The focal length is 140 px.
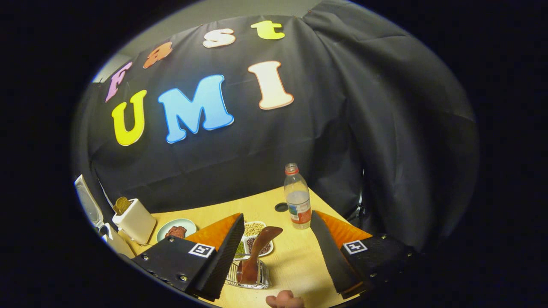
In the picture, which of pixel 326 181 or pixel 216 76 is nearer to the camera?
pixel 216 76

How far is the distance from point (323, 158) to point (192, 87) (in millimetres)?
785

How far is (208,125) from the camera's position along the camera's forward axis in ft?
1.84

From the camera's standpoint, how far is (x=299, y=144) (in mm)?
652

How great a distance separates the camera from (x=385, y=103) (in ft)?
1.50

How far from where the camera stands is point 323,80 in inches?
24.10

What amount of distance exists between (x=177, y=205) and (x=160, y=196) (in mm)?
113

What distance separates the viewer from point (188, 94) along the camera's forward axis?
500 millimetres

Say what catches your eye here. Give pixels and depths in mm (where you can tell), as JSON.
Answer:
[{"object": "white box", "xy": [134, 221]}, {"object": "white divided dish", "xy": [254, 237]}, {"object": "wire chopstick holder", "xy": [263, 276]}, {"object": "rice cooker", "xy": [96, 214]}, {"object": "water bottle", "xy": [297, 198]}, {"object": "wooden table", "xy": [296, 260], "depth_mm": 230}]

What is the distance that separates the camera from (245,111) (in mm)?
590

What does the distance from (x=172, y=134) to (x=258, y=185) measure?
51.1 centimetres

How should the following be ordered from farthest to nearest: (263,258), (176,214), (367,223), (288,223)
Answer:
(367,223) → (176,214) → (288,223) → (263,258)

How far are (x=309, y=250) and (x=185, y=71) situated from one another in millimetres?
961

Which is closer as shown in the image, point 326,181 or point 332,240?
point 332,240

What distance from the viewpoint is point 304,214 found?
330mm

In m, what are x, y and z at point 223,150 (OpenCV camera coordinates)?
(-0.236, -0.034, 0.597)

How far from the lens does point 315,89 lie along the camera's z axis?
24.43 inches

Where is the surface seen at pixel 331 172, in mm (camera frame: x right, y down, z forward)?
(303, 90, 688)
